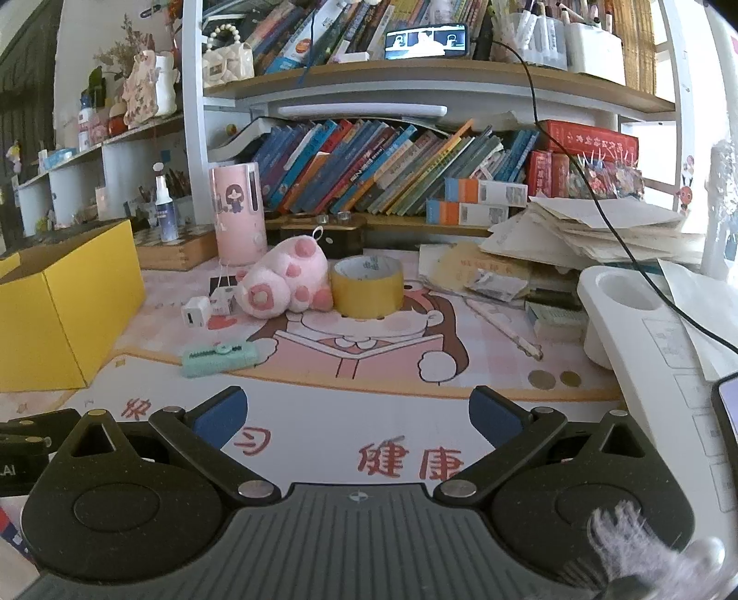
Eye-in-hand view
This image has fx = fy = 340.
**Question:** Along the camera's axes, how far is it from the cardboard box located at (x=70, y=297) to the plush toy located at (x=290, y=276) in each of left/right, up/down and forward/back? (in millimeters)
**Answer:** 197 mm to the right; 22 mm up; 113 mm forward

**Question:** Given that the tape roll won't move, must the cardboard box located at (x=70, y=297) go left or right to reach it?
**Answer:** right

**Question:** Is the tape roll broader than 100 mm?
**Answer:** no

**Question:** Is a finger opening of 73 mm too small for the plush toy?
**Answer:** yes

